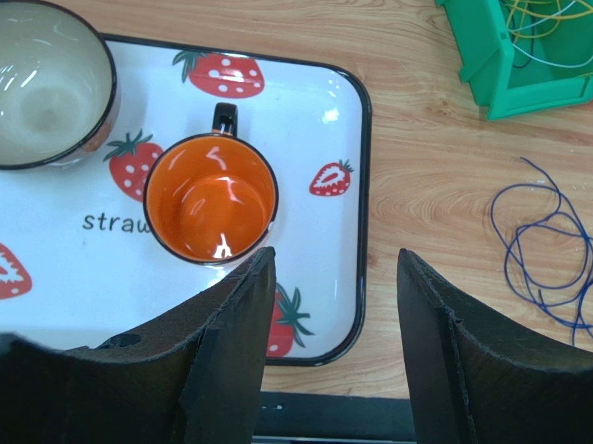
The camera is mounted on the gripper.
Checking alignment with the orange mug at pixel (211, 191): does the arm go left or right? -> Left.
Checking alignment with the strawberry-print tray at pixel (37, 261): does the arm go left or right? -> Left.
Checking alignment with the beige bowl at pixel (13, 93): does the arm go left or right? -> Left.
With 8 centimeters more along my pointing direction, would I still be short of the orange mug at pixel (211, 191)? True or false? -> True.
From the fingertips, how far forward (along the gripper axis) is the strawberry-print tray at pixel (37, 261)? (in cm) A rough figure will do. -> 10 centimeters.
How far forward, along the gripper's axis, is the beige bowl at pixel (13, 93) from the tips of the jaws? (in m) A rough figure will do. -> 0.20 meters.
